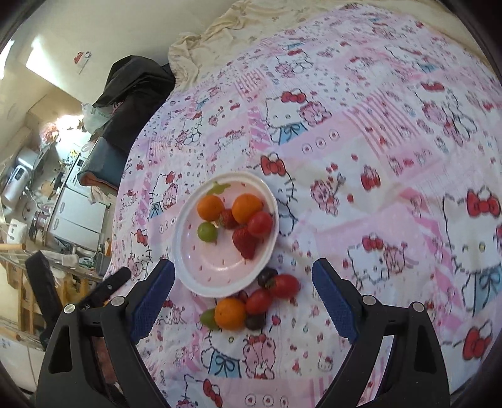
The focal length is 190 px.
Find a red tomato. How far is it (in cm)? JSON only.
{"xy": [259, 223], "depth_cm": 23.5}
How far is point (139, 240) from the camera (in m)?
0.39
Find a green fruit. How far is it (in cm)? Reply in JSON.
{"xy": [206, 231], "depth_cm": 29.6}
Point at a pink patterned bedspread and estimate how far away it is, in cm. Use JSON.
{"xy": [392, 163], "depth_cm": 17.2}
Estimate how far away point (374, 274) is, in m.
0.15
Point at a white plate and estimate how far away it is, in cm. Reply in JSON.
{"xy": [200, 276], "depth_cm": 28.6}
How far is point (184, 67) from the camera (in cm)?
91.9
